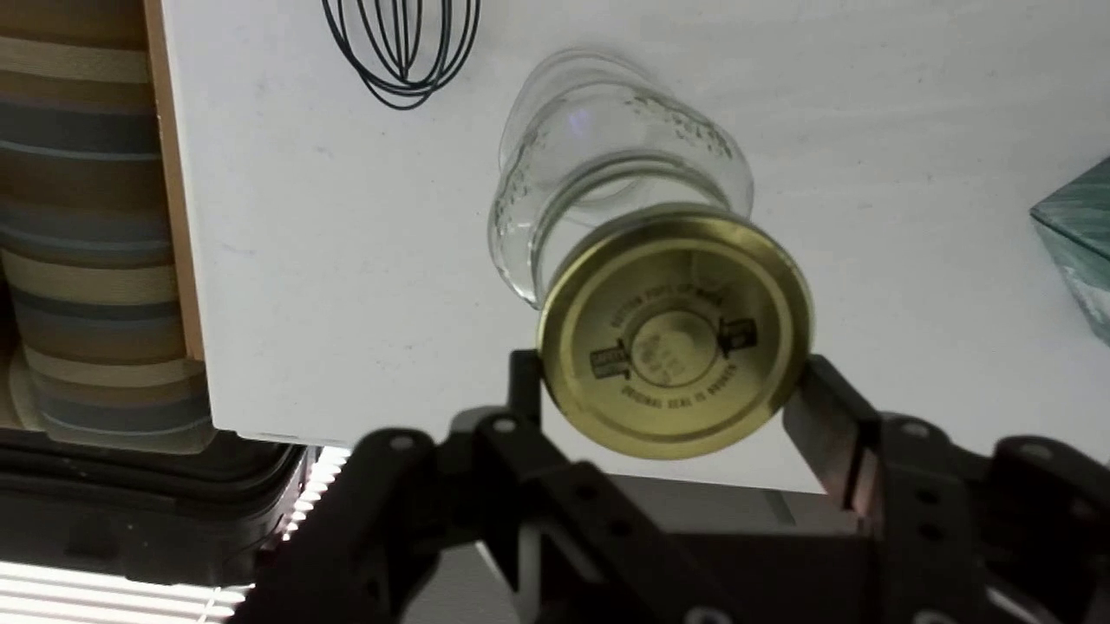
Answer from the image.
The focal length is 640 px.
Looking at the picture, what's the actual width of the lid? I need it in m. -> ~0.06 metres
